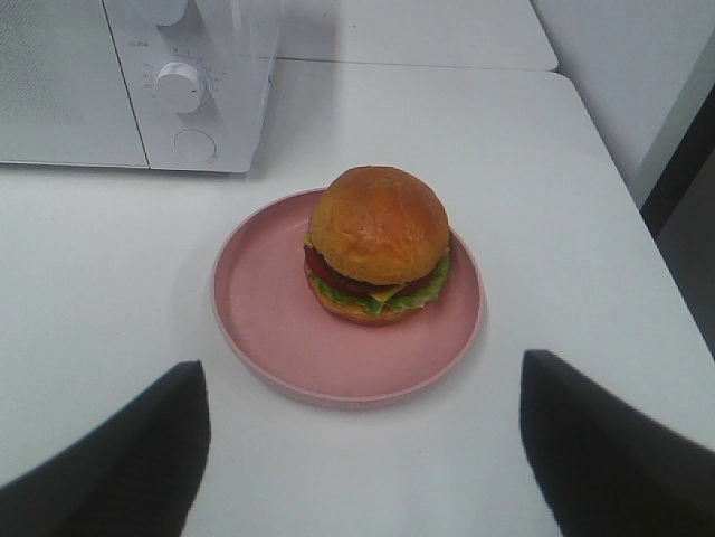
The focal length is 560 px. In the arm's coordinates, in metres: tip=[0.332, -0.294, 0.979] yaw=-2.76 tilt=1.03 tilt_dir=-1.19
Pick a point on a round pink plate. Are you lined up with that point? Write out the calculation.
Round pink plate: pixel (321, 358)
Where the gripper would land, going straight down: below the image
Gap right in the image ≈ -0.019 m
Gap up in the image ≈ 0.136 m
Image right, in the arm's axes = (cos(yaw), sin(yaw)) = (cos(-2.76), sin(-2.76)) = (-0.928, -0.372)
Image up, in the arm's axes = (-sin(yaw), cos(yaw)) = (0.372, -0.928)
Move = gap right × image right + gap up × image up = -0.019 × (-0.928, -0.372) + 0.136 × (0.372, -0.928) = (0.068, -0.119) m
New position = tip + move = (0.332, -0.294) + (0.068, -0.119) = (0.400, -0.413) m
Distance to move = √(0.068² + (-0.119)²) = 0.137 m
Lined up (within 0.02 m)? 0.137 ≥ 0.02, so no
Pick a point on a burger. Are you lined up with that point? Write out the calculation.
Burger: pixel (375, 246)
Where the gripper would land, going straight down: below the image
Gap right in the image ≈ 0.018 m
Gap up in the image ≈ 0.178 m
Image right, in the arm's axes = (cos(yaw), sin(yaw)) = (cos(-2.76), sin(-2.76)) = (-0.928, -0.372)
Image up, in the arm's axes = (-sin(yaw), cos(yaw)) = (0.372, -0.928)
Move = gap right × image right + gap up × image up = 0.018 × (-0.928, -0.372) + 0.178 × (0.372, -0.928) = (0.050, -0.172) m
New position = tip + move = (0.332, -0.294) + (0.050, -0.172) = (0.382, -0.466) m
Distance to move = √(0.050² + (-0.172)²) = 0.179 m
Lined up (within 0.02 m)? 0.179 ≥ 0.02, so no
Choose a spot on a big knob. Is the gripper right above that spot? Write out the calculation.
Big knob: pixel (180, 86)
Where the gripper would land, going straight down: below the image
Gap right in the image ≈ -0.133 m
Gap up in the image ≈ 0.321 m
Image right, in the arm's axes = (cos(yaw), sin(yaw)) = (cos(-2.76), sin(-2.76)) = (-0.928, -0.372)
Image up, in the arm's axes = (-sin(yaw), cos(yaw)) = (0.372, -0.928)
Move = gap right × image right + gap up × image up = -0.133 × (-0.928, -0.372) + 0.321 × (0.372, -0.928) = (0.243, -0.248) m
New position = tip + move = (0.332, -0.294) + (0.243, -0.248) = (0.575, -0.542) m
Distance to move = √(0.243² + (-0.248)²) = 0.347 m
Lined up (within 0.02 m)? 0.347 ≥ 0.02, so no
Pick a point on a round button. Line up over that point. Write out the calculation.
Round button: pixel (194, 144)
Where the gripper would land, going straight down: below the image
Gap right in the image ≈ -0.138 m
Gap up in the image ≈ 0.331 m
Image right, in the arm's axes = (cos(yaw), sin(yaw)) = (cos(-2.76), sin(-2.76)) = (-0.928, -0.372)
Image up, in the arm's axes = (-sin(yaw), cos(yaw)) = (0.372, -0.928)
Move = gap right × image right + gap up × image up = -0.138 × (-0.928, -0.372) + 0.331 × (0.372, -0.928) = (0.251, -0.256) m
New position = tip + move = (0.332, -0.294) + (0.251, -0.256) = (0.583, -0.550) m
Distance to move = √(0.251² + (-0.256)²) = 0.359 m
Lined up already (within 0.02 m)? 0.359 ≥ 0.02, so no
